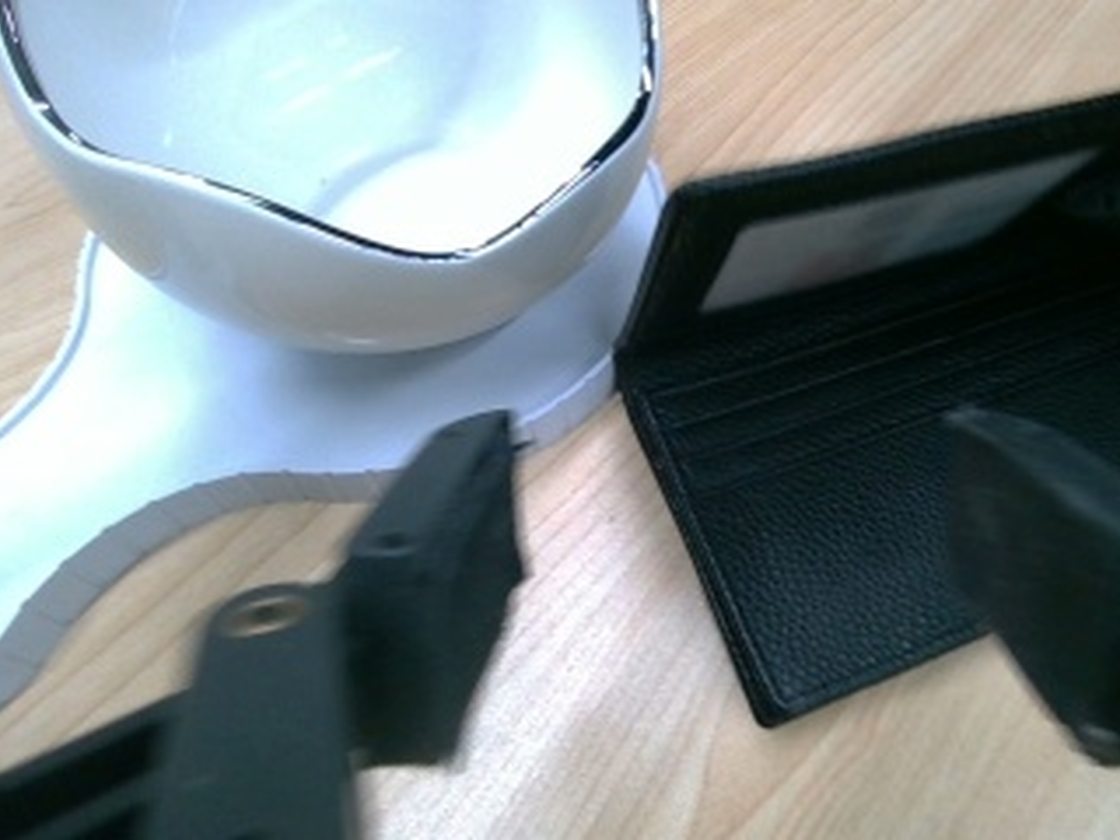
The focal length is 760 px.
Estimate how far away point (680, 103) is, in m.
0.279
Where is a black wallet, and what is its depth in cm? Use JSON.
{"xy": [883, 288], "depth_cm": 21.3}
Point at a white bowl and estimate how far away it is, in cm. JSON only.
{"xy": [351, 166], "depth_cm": 22.9}
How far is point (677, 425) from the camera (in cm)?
19.2
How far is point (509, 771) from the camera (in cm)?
16.3
